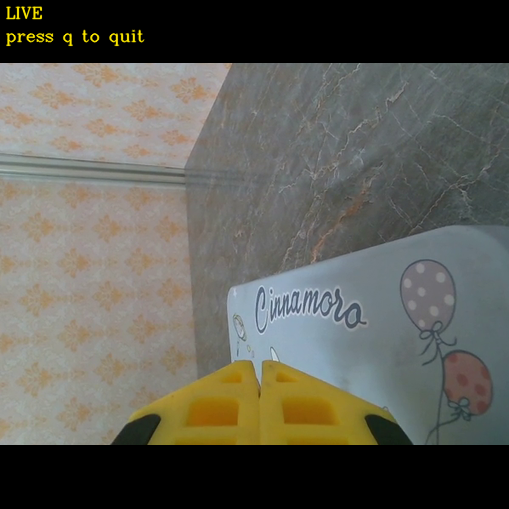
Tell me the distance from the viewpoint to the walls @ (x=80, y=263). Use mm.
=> roughly 673 mm
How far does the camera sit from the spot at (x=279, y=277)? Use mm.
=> roughly 147 mm
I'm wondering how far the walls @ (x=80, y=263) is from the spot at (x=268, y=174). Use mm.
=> roughly 509 mm
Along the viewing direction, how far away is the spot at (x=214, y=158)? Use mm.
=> roughly 501 mm
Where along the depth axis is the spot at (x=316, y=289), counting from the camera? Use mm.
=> roughly 121 mm
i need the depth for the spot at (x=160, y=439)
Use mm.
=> roughly 57 mm
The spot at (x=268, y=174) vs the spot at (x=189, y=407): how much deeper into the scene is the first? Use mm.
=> roughly 261 mm
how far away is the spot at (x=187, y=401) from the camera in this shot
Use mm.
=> roughly 70 mm
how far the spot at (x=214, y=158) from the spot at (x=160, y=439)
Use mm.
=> roughly 479 mm
